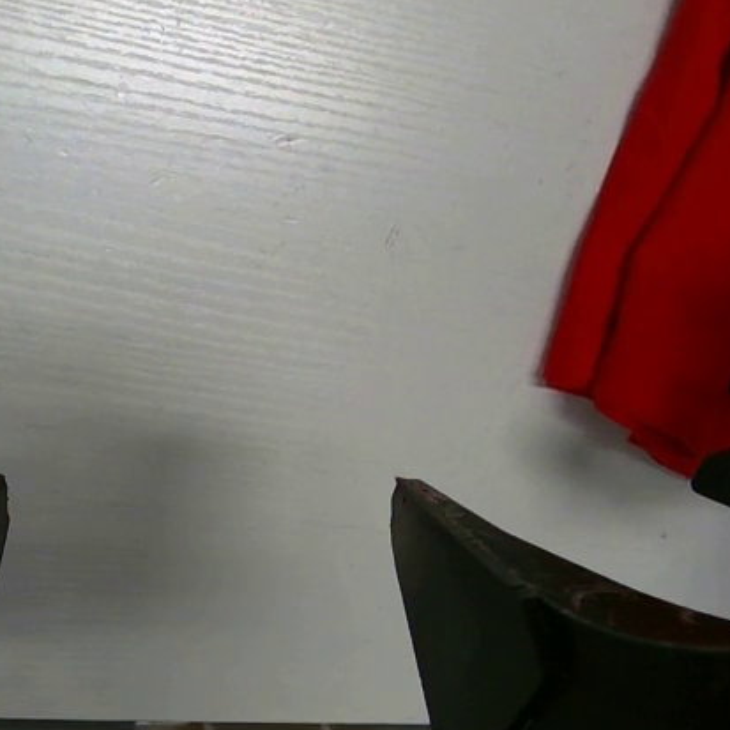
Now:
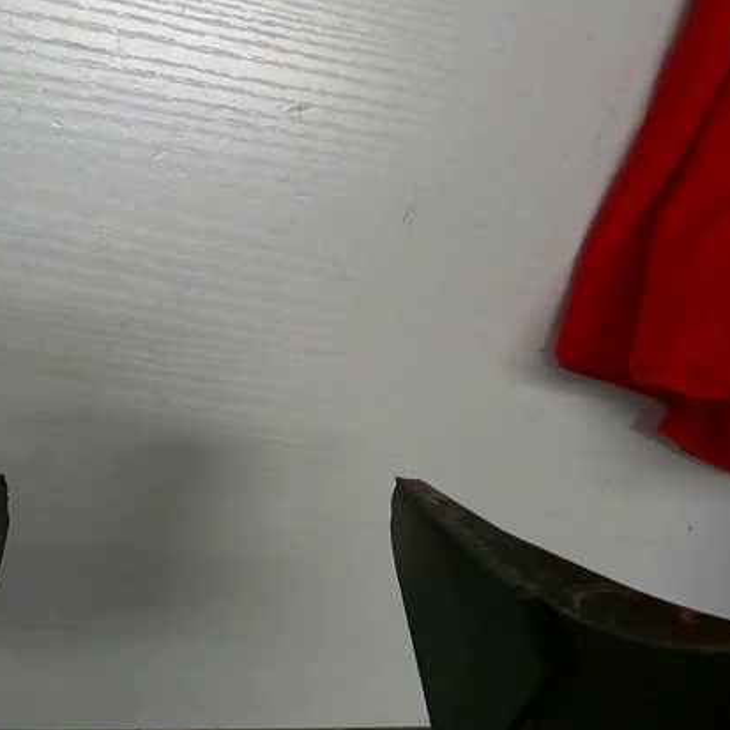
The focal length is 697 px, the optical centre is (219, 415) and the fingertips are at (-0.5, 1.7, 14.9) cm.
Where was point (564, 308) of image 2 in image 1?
[546, 329]
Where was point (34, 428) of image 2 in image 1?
[35, 432]
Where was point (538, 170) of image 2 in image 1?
[514, 198]
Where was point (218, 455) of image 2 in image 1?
[209, 460]
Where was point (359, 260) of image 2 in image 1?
[344, 279]
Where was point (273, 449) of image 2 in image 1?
[261, 455]
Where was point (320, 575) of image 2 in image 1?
[306, 575]
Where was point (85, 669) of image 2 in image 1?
[83, 661]
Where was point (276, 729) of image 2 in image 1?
[265, 722]
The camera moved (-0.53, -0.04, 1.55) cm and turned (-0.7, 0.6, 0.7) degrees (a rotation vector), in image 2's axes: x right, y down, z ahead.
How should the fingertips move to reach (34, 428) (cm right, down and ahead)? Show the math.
Same point in image 1: (35, 432)
Lens distortion: small
With the camera's turn undone = (35, 432) rotated by (0.7, -0.6, -0.7) degrees = (27, 426)
Disparity in x = 27 - 34 = -7 px, too small to triangulate
Estimated depth ≈ 22.0 cm
Right of the camera = (x - centre x) · depth / focal length = (34 - 219) · 22.0 / 697 = -5.8 cm
Down from the camera = (y - centre y) · depth / focal length = (428 - 415) · 22.0 / 697 = 0.4 cm
Offset = (right, down, depth) - fingertips = (-5.8, 0.4, 22.0) - (-0.5, 1.7, 14.9) = (-5.3, -1.3, 7.1) cm
Between the fingers? no
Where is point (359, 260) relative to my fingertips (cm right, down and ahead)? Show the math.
Same point in image 1: (344, 279)
Lens distortion: small
With the camera's turn undone = (344, 279) rotated by (0.7, -0.6, -0.7) degrees = (335, 269)
Disparity in x = 335 - 359 = -24 px
Pixels from centre = 335 - 219 = 116 px
Depth = (focal length · move right - pixels from centre · move ahead) / disparity = (697 · (-0.53) - 116 · 1.55) / (-24) = (-369.41 - 179.8) / (-24) = -549.21 / (-24) = 22.9 cm
Right of the camera = (x - centre x) · depth / focal length = (359 - 219) · 22.9 / 697 = 4.6 cm
Down from the camera = (y - centre y) · depth / focal length = (260 - 415) · 22.9 / 697 = -5.1 cm
Offset = (right, down, depth) - fingertips = (4.6, -5.1, 22.9) - (-0.5, 1.7, 14.9) = (5.1, -6.8, 8.0) cm
Between the fingers? no
